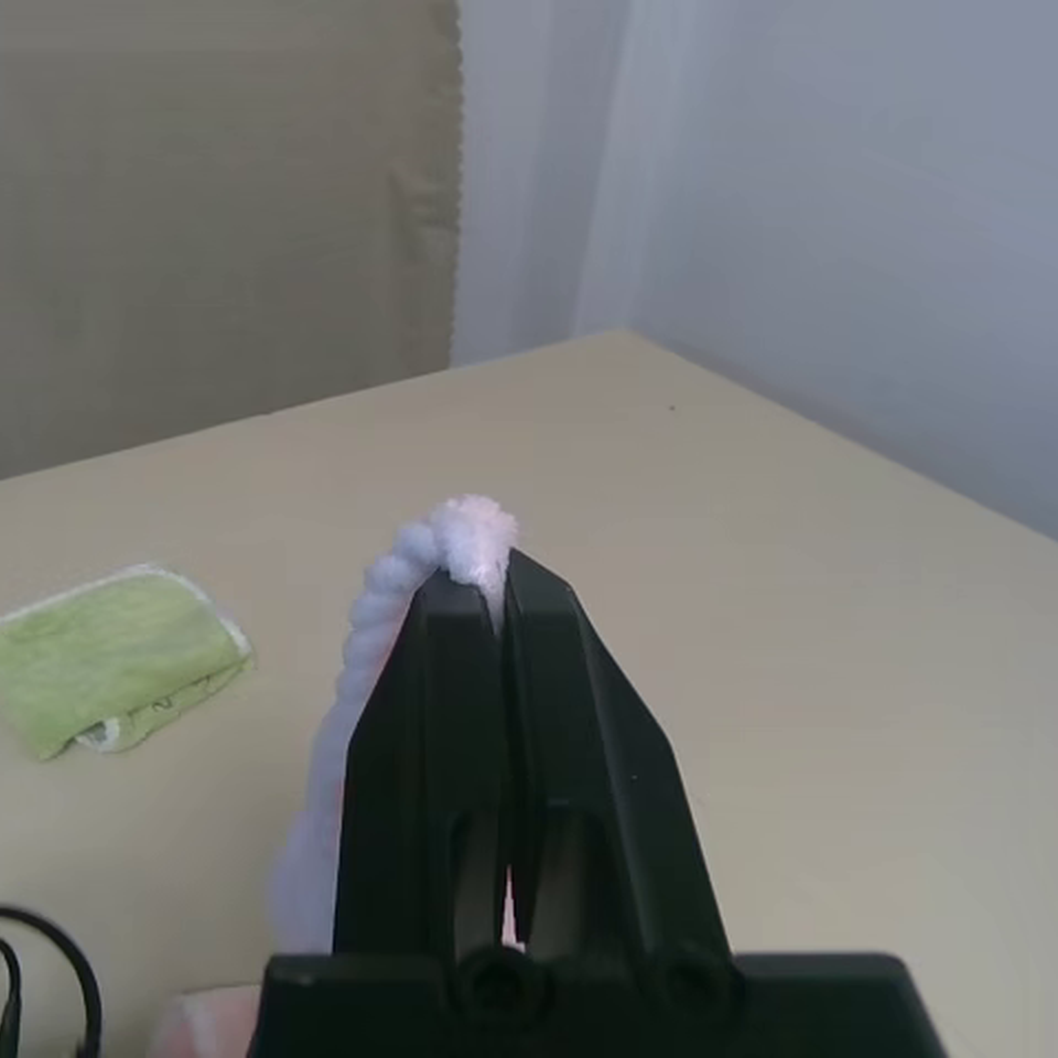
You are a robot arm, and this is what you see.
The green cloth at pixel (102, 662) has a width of 16.3 centimeters.
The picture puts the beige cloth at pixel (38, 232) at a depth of 121.8 centimeters.
